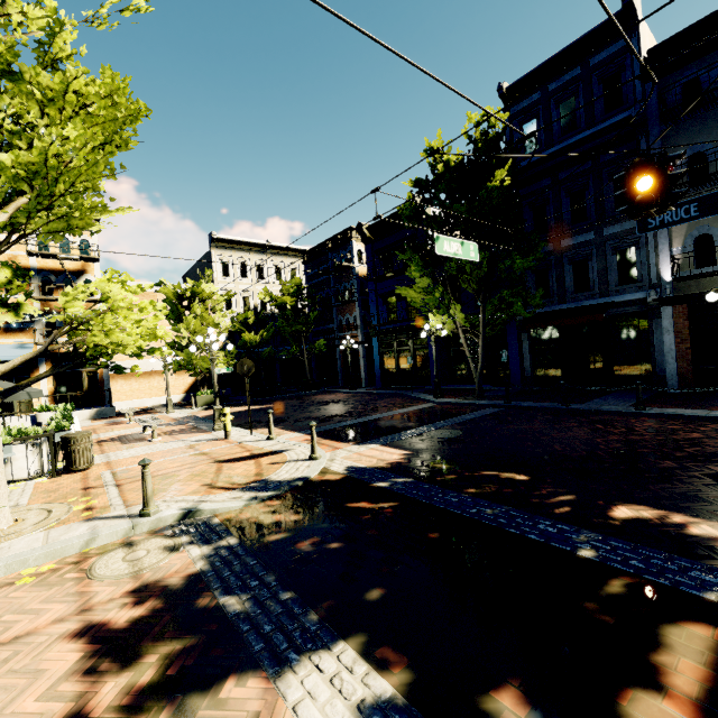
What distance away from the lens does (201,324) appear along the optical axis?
70.8 feet

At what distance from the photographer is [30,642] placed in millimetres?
3254

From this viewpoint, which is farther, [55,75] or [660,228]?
[660,228]

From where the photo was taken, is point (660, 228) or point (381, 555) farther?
point (660, 228)

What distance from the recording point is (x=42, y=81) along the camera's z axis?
4730 millimetres

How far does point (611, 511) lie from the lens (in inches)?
188

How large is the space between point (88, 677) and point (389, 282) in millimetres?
22919

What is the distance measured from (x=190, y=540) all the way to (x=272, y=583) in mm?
1811

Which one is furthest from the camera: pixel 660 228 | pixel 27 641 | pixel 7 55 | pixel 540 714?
pixel 660 228

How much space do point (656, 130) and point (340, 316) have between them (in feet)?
67.7

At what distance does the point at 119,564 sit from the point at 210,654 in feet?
7.59

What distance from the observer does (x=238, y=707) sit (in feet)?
8.07

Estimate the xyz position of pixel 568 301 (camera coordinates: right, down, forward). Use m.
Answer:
(9.16, -2.53, 15.71)

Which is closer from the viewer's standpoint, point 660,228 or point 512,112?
point 660,228

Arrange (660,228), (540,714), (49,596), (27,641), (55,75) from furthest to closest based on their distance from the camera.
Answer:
(660,228)
(55,75)
(49,596)
(27,641)
(540,714)

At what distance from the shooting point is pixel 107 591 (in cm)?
392

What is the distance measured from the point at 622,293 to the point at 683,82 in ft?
22.3

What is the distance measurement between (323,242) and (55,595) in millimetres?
28295

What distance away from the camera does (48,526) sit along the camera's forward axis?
5484 millimetres

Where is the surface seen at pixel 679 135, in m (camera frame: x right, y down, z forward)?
(11.24, -7.85, 12.59)

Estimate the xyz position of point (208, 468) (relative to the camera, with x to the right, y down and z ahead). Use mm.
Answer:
(-3382, 2452, 8047)

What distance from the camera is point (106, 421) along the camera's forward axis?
18.5 metres

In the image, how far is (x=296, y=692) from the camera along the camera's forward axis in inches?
99.2
